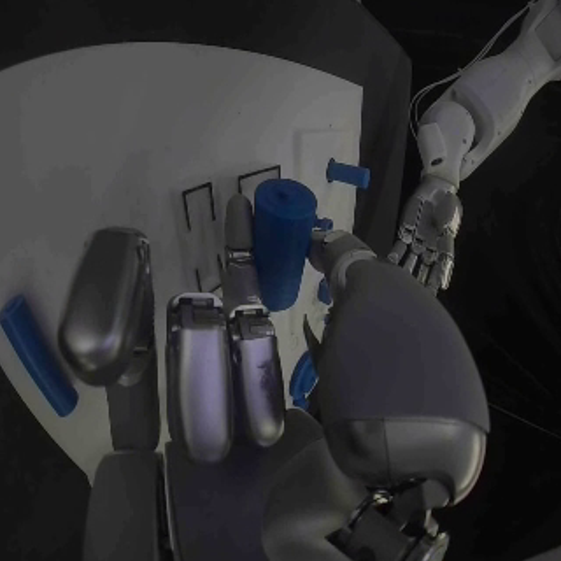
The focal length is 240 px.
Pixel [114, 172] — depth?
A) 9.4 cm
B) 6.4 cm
A)
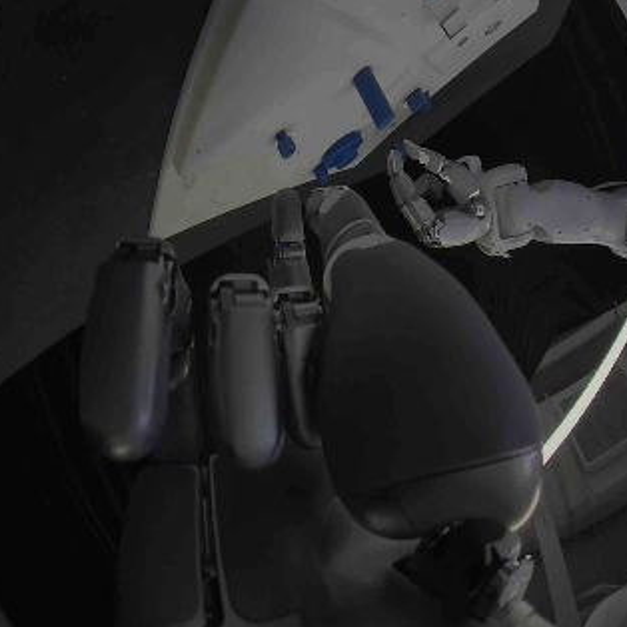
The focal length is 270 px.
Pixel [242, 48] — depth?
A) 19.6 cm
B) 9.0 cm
B)
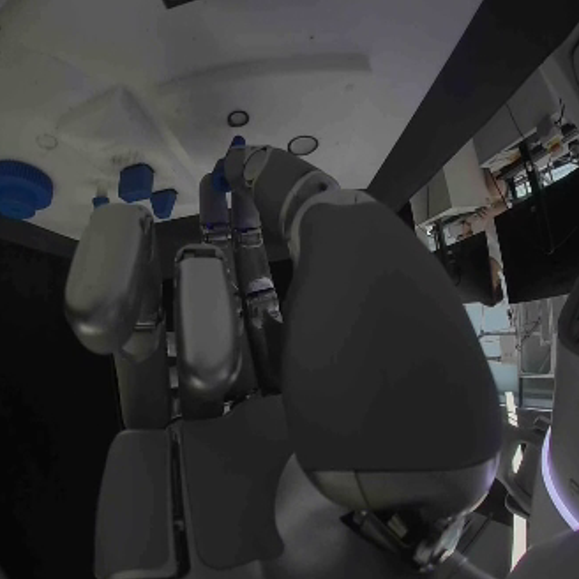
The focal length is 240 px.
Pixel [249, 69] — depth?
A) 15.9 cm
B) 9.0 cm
B)
